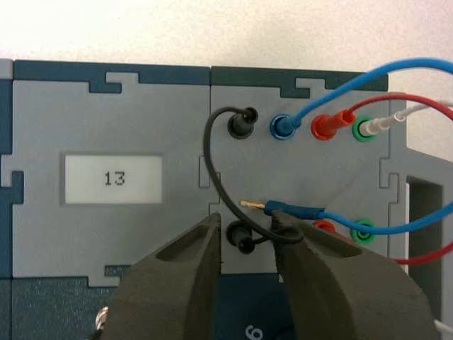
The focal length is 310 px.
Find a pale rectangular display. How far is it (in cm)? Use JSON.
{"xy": [107, 180], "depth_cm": 15.7}
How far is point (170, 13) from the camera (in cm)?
24.4
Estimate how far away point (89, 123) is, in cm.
15.6
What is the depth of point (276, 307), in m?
0.164
